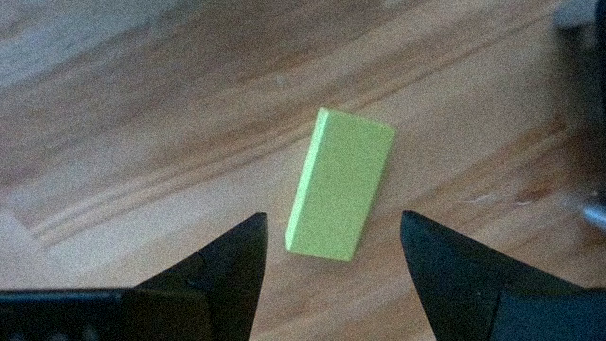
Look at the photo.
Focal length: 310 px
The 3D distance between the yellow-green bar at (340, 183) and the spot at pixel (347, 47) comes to 0.057 meters.
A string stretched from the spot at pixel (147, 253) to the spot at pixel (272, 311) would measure 0.068 meters.
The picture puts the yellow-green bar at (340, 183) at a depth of 0.135 meters.
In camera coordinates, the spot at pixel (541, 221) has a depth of 0.165 meters.
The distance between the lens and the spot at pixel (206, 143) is 0.128 meters.
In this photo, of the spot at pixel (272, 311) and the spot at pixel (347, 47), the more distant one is the spot at pixel (272, 311).
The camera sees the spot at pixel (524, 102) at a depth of 0.143 meters.
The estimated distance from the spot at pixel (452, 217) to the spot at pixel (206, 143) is 0.125 meters.
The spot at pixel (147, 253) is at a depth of 0.139 meters.
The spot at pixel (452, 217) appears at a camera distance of 0.156 meters.
